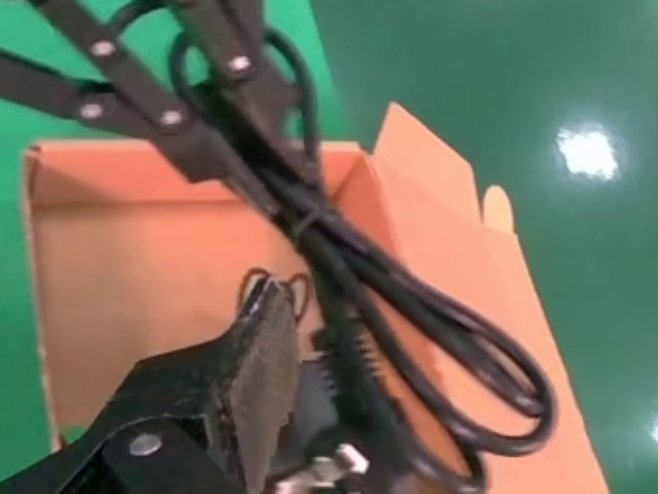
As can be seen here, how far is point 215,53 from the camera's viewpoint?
0.801 feet

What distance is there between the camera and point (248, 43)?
9.63 inches

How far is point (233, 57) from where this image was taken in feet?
0.804

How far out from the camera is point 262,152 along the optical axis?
10.37 inches

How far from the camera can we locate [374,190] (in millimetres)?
498

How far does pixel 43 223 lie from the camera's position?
483 mm

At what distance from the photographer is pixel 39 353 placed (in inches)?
17.32

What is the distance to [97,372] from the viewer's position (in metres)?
0.454
